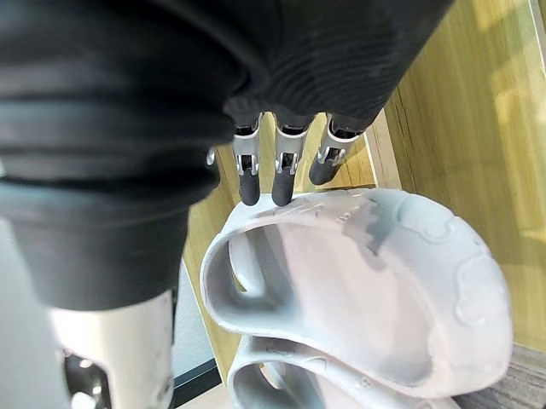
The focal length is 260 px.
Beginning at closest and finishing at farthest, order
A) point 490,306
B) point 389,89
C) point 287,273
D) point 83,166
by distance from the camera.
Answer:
point 83,166, point 389,89, point 490,306, point 287,273

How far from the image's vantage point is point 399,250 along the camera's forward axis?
12.0cm

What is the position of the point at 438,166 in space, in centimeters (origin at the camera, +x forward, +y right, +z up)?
(22.1, 14.9, 4.1)

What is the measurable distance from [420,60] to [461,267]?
0.177 meters

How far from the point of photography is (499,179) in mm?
198

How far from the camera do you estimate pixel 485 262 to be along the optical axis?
0.111 meters

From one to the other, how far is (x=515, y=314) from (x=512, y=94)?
0.176 meters

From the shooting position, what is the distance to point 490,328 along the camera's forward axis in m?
0.108

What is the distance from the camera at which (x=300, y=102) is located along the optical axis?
7.1 centimetres

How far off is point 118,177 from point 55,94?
0.046ft

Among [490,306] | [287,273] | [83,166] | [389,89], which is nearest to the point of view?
[83,166]

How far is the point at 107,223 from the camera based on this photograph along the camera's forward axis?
1.74 inches

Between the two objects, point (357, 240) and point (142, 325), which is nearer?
point (142, 325)

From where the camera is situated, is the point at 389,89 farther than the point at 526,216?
No

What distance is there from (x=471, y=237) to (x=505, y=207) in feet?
0.417

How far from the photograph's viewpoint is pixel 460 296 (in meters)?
0.110

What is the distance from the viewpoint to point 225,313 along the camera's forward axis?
193 mm

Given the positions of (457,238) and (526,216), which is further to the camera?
(526,216)

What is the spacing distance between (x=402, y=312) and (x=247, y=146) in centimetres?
12.4

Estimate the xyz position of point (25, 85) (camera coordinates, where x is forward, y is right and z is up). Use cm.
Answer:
(3.4, -3.3, 1.8)

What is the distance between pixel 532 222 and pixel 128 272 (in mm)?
272

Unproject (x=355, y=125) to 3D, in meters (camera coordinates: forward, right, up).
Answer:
(0.096, 0.033, 0.033)

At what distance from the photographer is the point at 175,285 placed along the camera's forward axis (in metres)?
0.062
